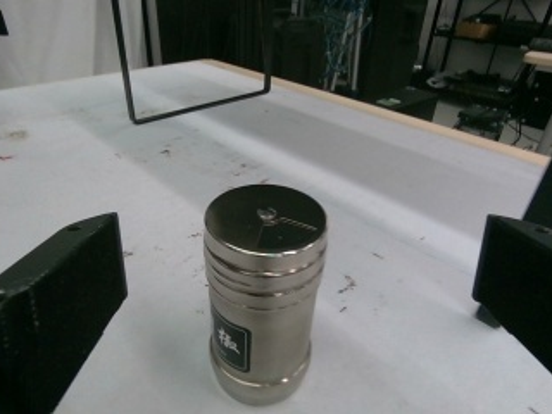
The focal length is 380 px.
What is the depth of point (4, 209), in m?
0.26
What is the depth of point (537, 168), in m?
0.34
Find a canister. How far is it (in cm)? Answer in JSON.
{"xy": [264, 292], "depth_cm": 11.4}
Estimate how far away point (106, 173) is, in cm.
30.6
